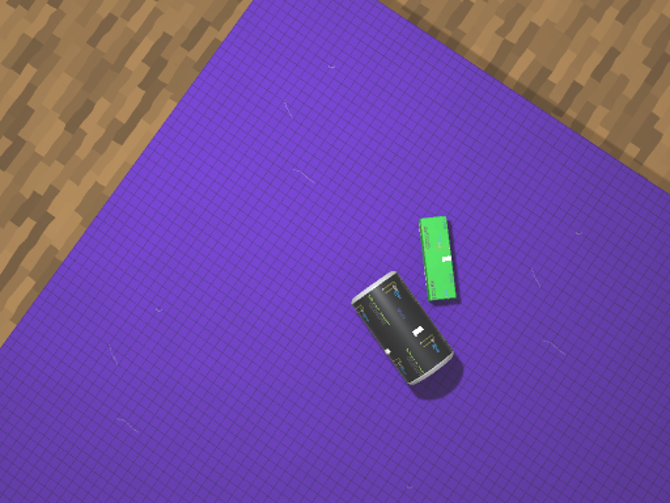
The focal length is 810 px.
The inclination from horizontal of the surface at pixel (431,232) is 0°.
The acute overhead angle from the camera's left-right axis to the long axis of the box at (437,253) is 84°.
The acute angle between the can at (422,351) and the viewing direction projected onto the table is 34°.
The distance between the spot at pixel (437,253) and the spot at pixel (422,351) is 5in.
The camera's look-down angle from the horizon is 84°.
